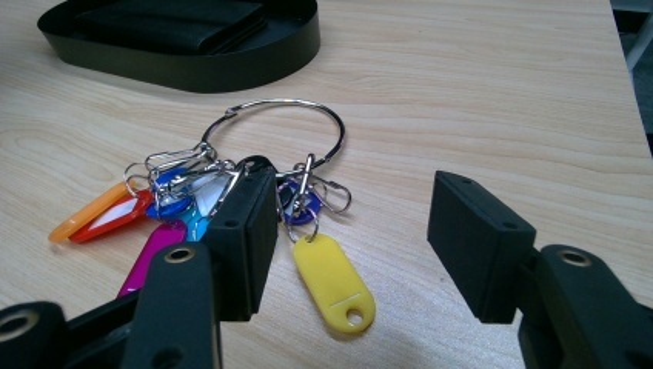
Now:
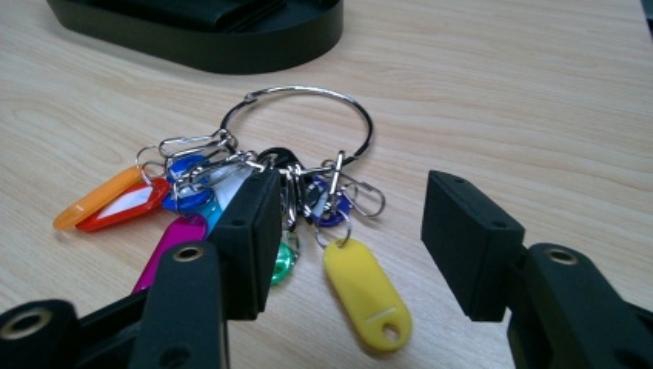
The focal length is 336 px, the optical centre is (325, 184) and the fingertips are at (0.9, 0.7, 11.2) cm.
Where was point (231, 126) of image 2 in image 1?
[212, 139]
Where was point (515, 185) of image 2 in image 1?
[478, 175]
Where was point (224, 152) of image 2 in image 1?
[204, 163]
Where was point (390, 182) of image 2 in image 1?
[360, 180]
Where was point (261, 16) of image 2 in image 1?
[243, 37]
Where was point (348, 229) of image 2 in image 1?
[316, 225]
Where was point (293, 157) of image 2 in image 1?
[268, 163]
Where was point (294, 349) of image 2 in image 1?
[266, 337]
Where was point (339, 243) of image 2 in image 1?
[308, 238]
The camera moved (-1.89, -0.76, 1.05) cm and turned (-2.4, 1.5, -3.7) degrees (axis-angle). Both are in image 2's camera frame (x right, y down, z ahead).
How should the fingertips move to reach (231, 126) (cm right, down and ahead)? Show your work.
In image 1: (212, 139)
Lens distortion: small
Without the rotation = (212, 139) rotated by (2.4, -1.5, 3.7) degrees = (205, 116)
Disparity in x = 205 - 231 = -26 px
Pixels from centre = 205 - 325 = -120 px
Depth = (focal length * move right - pixels from centre * move ahead) / disparity = (336 * (-1.89) - (-120) * 1.05) / (-26) = (-635.04 - (-126)) / (-26) = -509.04 / (-26) = 19.6 cm
Right of the camera = (x - centre x) * depth / focal length = (231 - 325) * 19.6 / 336 = -5.5 cm
Down from the camera = (y - centre y) * depth / focal length = (126 - 184) * 19.6 / 336 = -3.4 cm
Offset = (right, down, depth) - fingertips = (-5.5, -3.4, 19.6) - (0.9, 0.7, 11.2) = (-6.4, -4.1, 8.4) cm
Would the fingertips close on that exact spot? no
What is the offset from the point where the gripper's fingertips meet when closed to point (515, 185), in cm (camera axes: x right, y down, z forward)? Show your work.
In image 1: (478, 175)
Lens distortion: small
Without the rotation = (478, 175) rotated by (2.4, -1.5, 3.7) degrees = (468, 171)
Disparity in x = 468 - 515 = -47 px
Pixels from centre = 468 - 325 = 143 px
Depth = (focal length * move right - pixels from centre * move ahead) / disparity = (336 * (-1.89) - 143 * 1.05) / (-47) = (-635.04 - 150.15) / (-47) = -785.19 / (-47) = 16.7 cm
Right of the camera = (x - centre x) * depth / focal length = (515 - 325) * 16.7 / 336 = 9.4 cm
Down from the camera = (y - centre y) * depth / focal length = (185 - 184) * 16.7 / 336 = 0.0 cm
Offset = (right, down, depth) - fingertips = (9.4, 0.0, 16.7) - (0.9, 0.7, 11.2) = (8.5, -0.7, 5.5) cm
Would the fingertips close on that exact spot? no
